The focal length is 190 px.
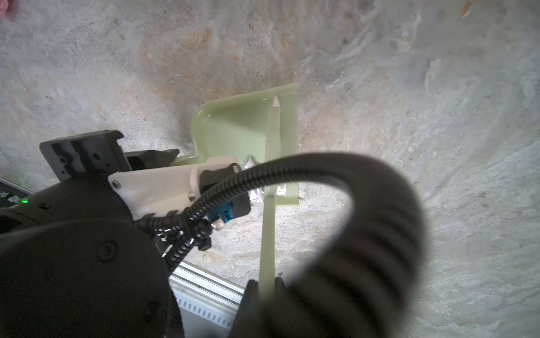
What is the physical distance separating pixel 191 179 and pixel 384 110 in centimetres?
19.1

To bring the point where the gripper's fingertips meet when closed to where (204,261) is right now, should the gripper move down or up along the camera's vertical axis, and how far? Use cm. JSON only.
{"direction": "down", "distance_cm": 7.9}

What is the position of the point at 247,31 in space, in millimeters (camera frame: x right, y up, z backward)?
(-13, 138, -184)

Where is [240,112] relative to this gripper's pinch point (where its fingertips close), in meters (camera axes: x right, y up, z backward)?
(-0.021, 0.124, -0.119)

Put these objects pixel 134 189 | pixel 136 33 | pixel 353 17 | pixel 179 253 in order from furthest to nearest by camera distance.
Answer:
pixel 136 33 → pixel 353 17 → pixel 134 189 → pixel 179 253

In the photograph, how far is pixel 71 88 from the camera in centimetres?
24.9

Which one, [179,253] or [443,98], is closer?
[179,253]

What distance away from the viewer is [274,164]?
7.9 cm

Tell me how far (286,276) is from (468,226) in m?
0.23

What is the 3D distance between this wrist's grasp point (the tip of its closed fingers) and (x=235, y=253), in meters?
0.23

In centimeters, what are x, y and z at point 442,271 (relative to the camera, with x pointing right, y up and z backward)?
(23.8, -10.7, -24.6)

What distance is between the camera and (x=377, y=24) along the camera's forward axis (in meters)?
0.16

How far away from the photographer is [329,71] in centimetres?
18.4

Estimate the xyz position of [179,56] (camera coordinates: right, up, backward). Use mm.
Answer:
(-88, 128, -206)

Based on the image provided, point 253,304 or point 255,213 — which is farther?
point 255,213

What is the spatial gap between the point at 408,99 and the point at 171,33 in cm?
24.6

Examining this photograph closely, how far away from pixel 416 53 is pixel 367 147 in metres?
0.08

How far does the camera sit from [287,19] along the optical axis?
0.17m

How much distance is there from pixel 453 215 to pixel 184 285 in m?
0.43

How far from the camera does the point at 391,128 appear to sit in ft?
0.63

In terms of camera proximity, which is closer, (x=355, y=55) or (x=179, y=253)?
(x=179, y=253)

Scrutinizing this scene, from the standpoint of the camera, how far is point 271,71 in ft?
0.64

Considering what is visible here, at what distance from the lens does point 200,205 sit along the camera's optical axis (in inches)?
4.06

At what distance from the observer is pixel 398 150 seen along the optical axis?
0.654ft

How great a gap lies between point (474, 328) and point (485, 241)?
5.95 inches

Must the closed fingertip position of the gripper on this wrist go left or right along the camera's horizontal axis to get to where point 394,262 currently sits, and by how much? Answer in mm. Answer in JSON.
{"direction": "right", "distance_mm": 42}

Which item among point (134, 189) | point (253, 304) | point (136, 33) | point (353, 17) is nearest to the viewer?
point (253, 304)
